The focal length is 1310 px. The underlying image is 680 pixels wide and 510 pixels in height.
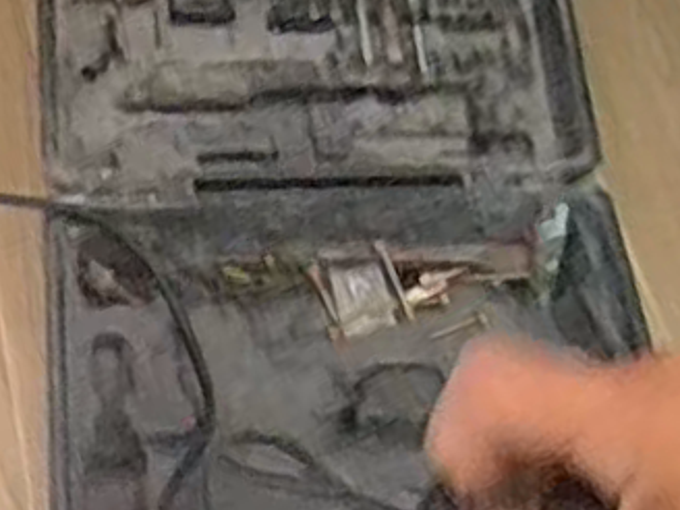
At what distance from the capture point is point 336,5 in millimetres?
889

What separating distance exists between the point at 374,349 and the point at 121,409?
6.65 inches

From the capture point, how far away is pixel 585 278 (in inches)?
31.21

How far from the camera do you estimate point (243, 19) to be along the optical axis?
2.894ft

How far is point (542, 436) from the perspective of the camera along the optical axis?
1.150 ft

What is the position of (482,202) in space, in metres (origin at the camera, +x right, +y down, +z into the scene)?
(0.083, -0.032, 0.801)

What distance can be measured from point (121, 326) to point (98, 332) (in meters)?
0.013

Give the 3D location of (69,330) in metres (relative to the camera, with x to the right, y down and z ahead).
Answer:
(-0.151, 0.042, 0.718)

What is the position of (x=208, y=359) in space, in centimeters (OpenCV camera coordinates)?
(-8.0, 6.3, 78.2)

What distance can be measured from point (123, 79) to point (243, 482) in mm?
286

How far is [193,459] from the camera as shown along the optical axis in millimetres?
709

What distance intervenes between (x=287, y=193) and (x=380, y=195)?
5.6 centimetres

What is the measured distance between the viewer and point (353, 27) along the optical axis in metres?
0.883

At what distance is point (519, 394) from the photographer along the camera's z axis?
352 mm

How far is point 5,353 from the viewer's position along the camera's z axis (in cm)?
76.1

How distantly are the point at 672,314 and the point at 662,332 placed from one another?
0.014 m

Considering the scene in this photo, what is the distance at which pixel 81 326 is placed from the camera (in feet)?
2.362
